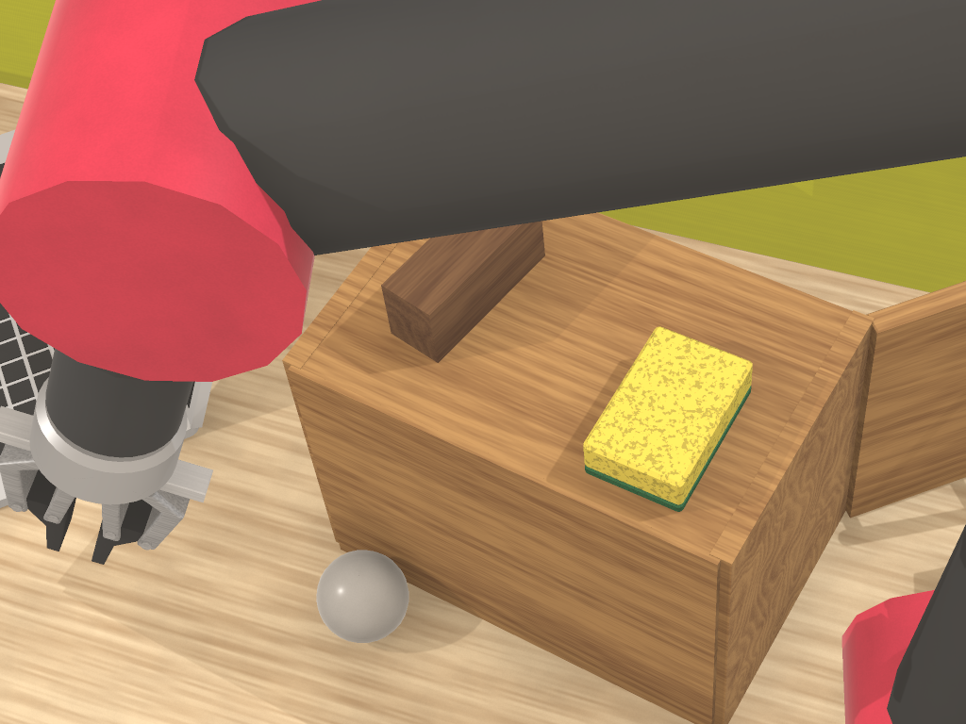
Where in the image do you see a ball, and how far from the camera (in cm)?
(362, 596), 108.7 cm

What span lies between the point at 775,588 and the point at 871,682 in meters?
0.198

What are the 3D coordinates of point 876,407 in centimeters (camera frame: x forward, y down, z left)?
(105.3, 2.6, -22.8)

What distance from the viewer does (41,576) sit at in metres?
1.177

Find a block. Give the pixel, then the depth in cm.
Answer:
(458, 284), 98.0 cm

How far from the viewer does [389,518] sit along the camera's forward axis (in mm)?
1091

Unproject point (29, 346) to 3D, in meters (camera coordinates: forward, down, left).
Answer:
(1.274, -0.011, 0.318)

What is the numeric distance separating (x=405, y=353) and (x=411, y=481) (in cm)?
7.6

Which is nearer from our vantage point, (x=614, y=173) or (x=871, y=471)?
(x=614, y=173)

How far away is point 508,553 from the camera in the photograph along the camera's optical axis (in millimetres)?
1037

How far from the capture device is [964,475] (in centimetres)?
115.6

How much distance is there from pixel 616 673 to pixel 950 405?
255 mm

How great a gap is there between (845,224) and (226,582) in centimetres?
64.6

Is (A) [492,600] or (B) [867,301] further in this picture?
(B) [867,301]

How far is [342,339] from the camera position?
3.345 ft

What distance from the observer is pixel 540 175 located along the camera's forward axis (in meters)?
0.525

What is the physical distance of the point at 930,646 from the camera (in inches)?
30.03

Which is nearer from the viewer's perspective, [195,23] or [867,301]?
[195,23]

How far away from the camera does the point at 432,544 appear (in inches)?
42.72
